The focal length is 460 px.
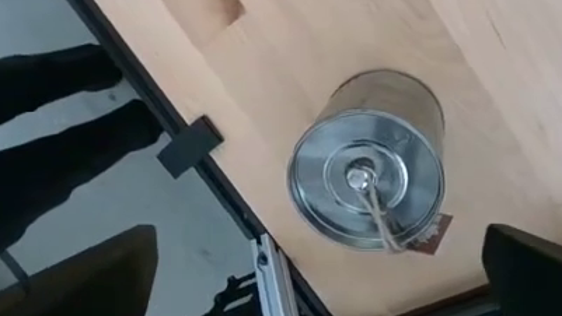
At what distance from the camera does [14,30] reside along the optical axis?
1398mm

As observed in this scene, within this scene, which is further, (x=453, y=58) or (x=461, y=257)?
(x=461, y=257)

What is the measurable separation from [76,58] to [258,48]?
0.842 m

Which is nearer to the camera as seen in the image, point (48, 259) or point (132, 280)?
point (132, 280)

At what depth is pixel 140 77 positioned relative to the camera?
1.133ft

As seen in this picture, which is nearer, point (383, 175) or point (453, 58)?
point (383, 175)

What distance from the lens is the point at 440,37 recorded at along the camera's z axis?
0.867 ft

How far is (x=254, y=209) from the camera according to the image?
352 millimetres

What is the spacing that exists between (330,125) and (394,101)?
37 millimetres

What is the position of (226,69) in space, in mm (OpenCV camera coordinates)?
(-38, -61, 315)

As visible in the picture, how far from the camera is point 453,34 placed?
0.262 meters

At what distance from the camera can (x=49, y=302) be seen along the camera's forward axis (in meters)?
0.067

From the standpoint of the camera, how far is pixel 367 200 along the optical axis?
0.217m

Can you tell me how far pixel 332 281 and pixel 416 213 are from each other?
0.160 meters

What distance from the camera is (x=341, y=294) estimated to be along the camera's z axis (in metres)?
0.357

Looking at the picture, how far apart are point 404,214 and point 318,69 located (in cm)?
12.1

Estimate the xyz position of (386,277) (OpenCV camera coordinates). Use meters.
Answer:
(0.078, 0.090, 0.338)

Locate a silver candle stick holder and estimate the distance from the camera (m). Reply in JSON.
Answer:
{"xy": [367, 176], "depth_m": 0.213}
